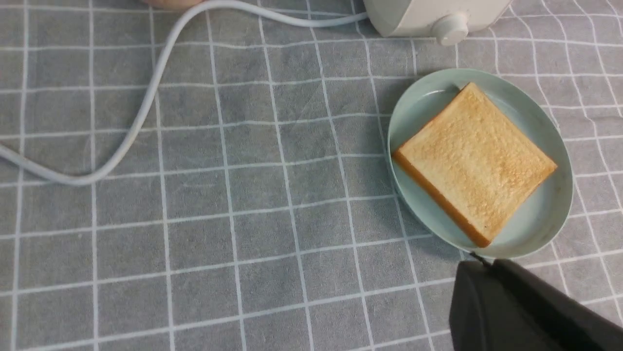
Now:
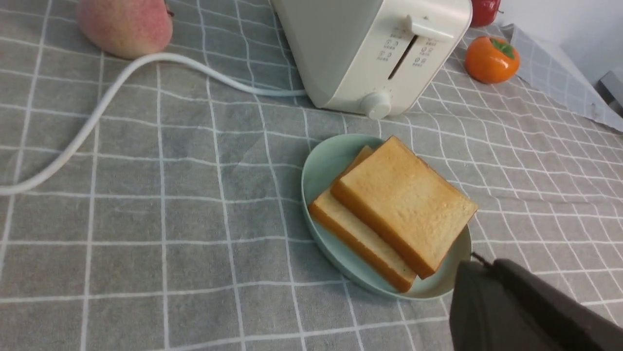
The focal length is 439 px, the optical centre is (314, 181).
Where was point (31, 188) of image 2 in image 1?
[107, 173]
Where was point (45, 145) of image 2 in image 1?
[113, 125]
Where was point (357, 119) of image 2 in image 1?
[429, 42]
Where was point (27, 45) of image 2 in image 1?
[78, 11]
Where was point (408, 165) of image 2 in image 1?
[483, 106]
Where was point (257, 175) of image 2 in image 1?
[316, 132]
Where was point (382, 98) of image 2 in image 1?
[457, 22]
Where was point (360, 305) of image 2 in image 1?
[421, 262]
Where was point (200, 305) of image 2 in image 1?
[267, 273]
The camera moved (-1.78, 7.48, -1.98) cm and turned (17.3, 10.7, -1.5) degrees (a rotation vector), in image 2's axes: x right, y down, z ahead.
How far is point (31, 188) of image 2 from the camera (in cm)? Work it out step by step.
Match in image 1: (107, 173)
Lens distortion: small
With the camera's turn undone = (107, 173) rotated by (-17.3, -10.7, 1.5) degrees = (-18, 309)
Disparity in y = 309 − 188 = 121 px
Pixels from centre = 309 − 181 = 128 px
Depth = (focal length × move down − pixels from centre × move ahead) ÷ disparity = (439 × 7.48 − 128 × (-1.98)) ÷ 121 = (3283.72 − (-253.44)) ÷ 121 = 3537.16 ÷ 121 = 29.2 cm
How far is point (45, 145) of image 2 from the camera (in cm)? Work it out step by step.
Match in image 1: (113, 125)
Lens distortion: small
With the camera's turn undone = (113, 125) rotated by (-17.3, -10.7, 1.5) degrees = (1, 253)
Disparity in y = 253 − 145 = 108 px
Pixels from centre = 253 − 181 = 72 px
Depth = (focal length × move down − pixels from centre × move ahead) ÷ disparity = (439 × 7.48 − 72 × (-1.98)) ÷ 108 = (3283.72 − (-142.56)) ÷ 108 = 3426.28 ÷ 108 = 31.7 cm
